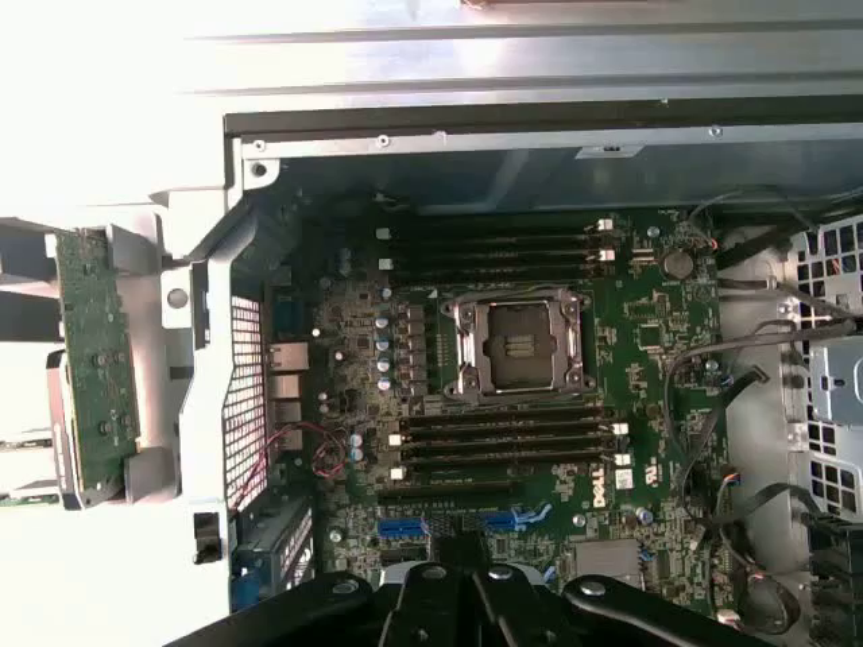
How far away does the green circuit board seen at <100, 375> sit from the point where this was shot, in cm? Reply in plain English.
That's 31.6 cm.
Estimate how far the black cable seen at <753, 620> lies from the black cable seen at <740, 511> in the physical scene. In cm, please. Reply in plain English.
Around 8.4 cm.
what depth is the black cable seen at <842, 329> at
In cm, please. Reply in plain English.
32.7 cm.
